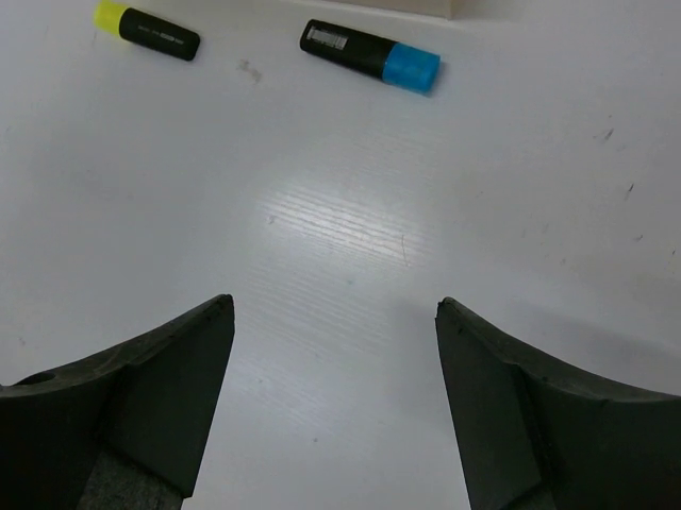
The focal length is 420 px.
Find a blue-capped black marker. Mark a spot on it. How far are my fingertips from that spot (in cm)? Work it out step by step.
Where the fingertips would meet: at (333, 305), depth ≈ 14.9 cm
Blue-capped black marker: at (410, 68), depth ≈ 27.9 cm
Ahead = object depth - fingertip depth = 27.9 - 14.9 = 13.0 cm
Right of the fingertips ≈ 4.6 cm
Down from the fingertips ≈ -14.2 cm
Straight-line distance = √(ahead² + right² + down²) = √(13.0² + 4.6² + (-14.2)²) = 19.8 cm
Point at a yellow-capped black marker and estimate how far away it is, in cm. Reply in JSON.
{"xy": [133, 26], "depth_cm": 35.2}
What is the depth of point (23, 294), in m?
0.40
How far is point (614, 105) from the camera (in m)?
0.25
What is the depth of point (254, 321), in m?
0.32
